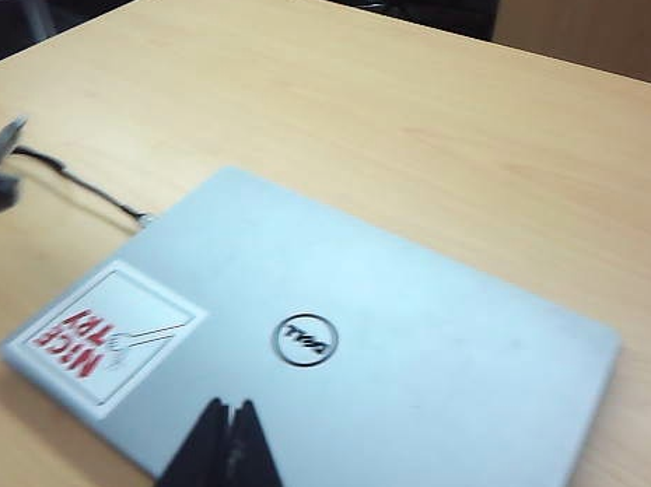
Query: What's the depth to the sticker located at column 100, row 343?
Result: 15.9 inches.
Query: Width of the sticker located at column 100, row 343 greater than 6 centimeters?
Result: Yep.
